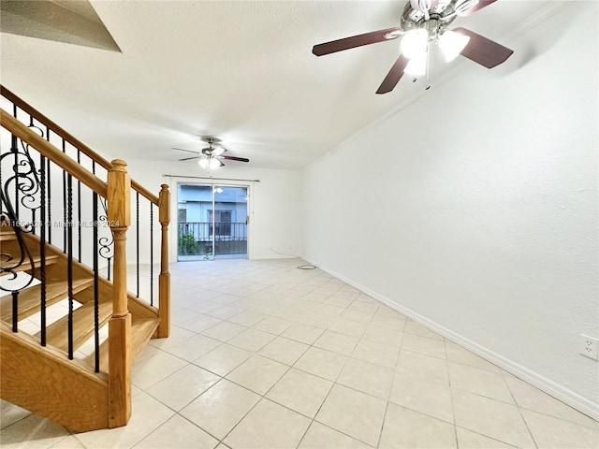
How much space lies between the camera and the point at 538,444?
1.16m

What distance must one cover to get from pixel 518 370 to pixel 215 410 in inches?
77.5

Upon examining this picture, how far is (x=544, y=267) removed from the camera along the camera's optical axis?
4.98ft

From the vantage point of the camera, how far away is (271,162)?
5.35m

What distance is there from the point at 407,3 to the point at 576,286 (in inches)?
75.5

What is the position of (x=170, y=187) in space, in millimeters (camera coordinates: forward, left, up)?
(5363, 2871, 825)

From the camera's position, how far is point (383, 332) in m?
2.24

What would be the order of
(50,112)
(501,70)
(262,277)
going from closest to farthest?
1. (501,70)
2. (50,112)
3. (262,277)

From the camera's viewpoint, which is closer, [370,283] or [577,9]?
[577,9]

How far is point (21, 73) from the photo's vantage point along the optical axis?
2080 millimetres

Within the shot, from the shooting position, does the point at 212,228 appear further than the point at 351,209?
Yes

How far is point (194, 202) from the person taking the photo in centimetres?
674

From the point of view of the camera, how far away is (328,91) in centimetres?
239

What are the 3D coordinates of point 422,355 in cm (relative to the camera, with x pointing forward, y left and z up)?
(187, -95, -102)

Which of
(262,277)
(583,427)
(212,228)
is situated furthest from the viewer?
(212,228)

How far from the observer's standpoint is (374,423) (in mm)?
1256

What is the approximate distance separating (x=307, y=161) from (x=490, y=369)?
4495 millimetres

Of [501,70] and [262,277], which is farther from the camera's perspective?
[262,277]

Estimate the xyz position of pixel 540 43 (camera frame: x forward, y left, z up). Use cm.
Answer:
(155, -155, 117)

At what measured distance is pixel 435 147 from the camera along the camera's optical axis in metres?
2.28

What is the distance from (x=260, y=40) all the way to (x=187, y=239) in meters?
5.61

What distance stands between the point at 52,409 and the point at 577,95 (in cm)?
320

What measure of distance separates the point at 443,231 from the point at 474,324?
79 cm
